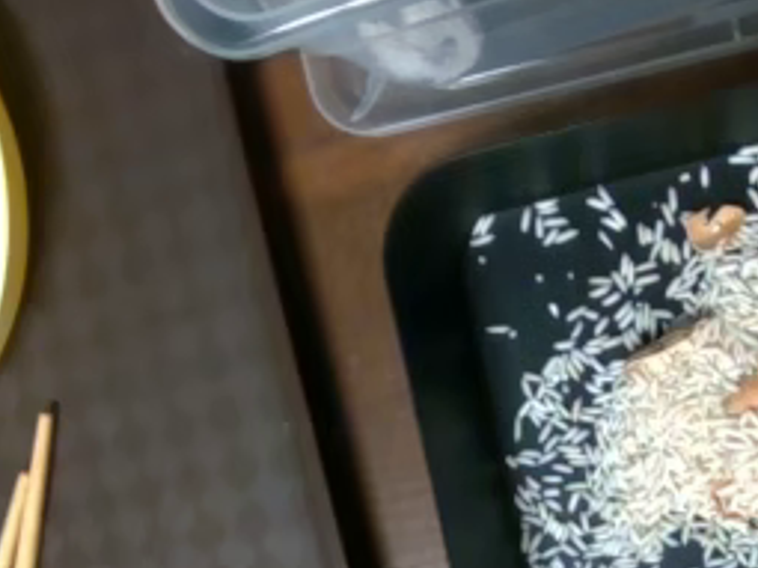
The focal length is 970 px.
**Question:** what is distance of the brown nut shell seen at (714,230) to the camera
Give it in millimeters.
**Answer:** 264

